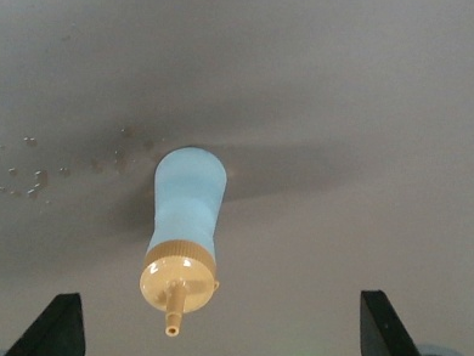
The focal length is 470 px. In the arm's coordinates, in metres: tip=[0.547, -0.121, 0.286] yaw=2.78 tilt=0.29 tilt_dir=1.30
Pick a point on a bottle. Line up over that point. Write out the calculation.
Bottle: pixel (185, 227)
Where the gripper would land: (230, 65)
Error right in the picture ≈ -0.035 m
Error up in the picture ≈ -0.090 m
Picture right, in the arm's axes = (cos(yaw), sin(yaw)) = (cos(2.78), sin(2.78)) = (-0.935, 0.354)
Picture up, in the arm's axes = (-sin(yaw), cos(yaw)) = (-0.354, -0.935)
Move = error right × picture right + error up × picture up = -0.035 × (-0.935, 0.354) + (-0.090) × (-0.354, -0.935) = (0.065, 0.072) m
Goal = tip + move = (0.547, -0.121) + (0.065, 0.072) = (0.612, -0.049) m
Distance to move = √(0.065² + 0.072²) = 0.097 m
Lined up before moving (within 0.02 m)? 0.097 ≥ 0.02, so no
